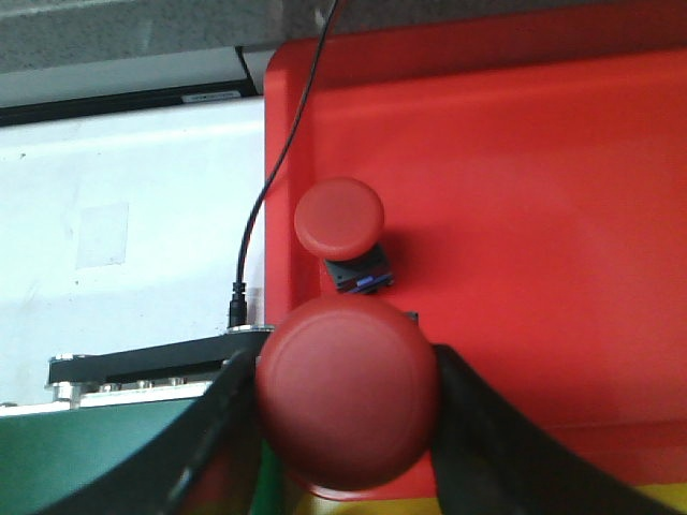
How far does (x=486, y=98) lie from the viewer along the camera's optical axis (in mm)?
323

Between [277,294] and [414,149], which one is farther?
[414,149]

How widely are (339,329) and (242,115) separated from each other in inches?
10.73

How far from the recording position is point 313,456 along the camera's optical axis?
0.092 m

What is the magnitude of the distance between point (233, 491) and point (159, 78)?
31.2cm

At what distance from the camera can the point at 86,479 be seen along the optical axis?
19.9cm

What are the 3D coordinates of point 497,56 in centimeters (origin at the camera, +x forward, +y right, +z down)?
(32.0, 9.5, -11.4)

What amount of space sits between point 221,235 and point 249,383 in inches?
8.79

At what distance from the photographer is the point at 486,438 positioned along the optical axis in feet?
0.253

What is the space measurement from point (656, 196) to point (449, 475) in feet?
0.825

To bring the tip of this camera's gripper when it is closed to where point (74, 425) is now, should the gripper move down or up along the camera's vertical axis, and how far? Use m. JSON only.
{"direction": "down", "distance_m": 0.038}

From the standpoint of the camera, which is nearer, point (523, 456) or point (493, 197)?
point (523, 456)

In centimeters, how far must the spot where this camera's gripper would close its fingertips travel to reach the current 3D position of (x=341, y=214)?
11.2

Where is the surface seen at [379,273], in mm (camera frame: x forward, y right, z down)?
(257, 19, 14)

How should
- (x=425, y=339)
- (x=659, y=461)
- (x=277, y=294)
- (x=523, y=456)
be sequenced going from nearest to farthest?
1. (x=523, y=456)
2. (x=425, y=339)
3. (x=659, y=461)
4. (x=277, y=294)

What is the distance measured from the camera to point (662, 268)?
0.271m

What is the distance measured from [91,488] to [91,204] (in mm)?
299

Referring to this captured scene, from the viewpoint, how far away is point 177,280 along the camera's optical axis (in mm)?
304

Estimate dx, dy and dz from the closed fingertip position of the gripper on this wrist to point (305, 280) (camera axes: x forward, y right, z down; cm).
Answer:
(15.5, -2.1, -1.4)

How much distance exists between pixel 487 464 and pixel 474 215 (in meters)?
0.233

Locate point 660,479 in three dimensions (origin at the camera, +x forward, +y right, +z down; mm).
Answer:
(204, 123, 90)

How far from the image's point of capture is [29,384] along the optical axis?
0.289 metres

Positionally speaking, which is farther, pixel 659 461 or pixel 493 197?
pixel 493 197

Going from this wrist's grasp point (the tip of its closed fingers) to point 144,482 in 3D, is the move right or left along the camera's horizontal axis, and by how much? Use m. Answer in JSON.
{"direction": "left", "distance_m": 0.028}

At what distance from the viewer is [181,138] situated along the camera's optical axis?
13.54 inches

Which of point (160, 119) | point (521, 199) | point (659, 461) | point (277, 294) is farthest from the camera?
point (160, 119)

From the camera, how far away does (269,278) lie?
0.261 metres
